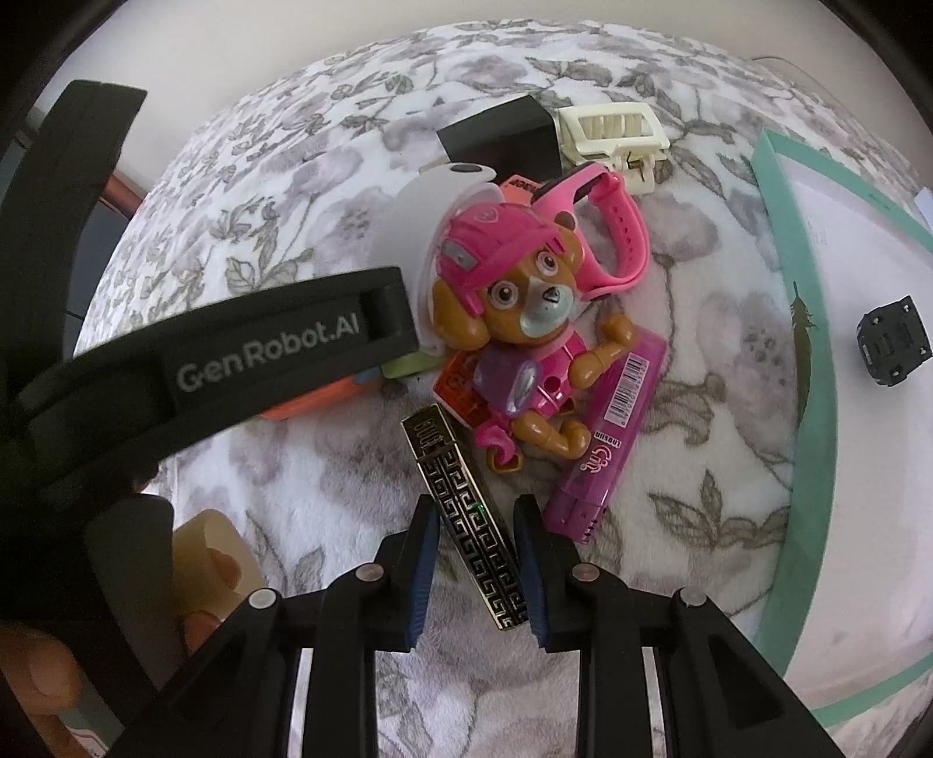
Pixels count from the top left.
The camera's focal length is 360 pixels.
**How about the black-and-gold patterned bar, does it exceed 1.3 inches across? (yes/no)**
No

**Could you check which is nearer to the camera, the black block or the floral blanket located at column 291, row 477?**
The black block

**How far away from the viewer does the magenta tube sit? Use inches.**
4.5 inches

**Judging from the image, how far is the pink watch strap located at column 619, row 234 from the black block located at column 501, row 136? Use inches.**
2.7 inches

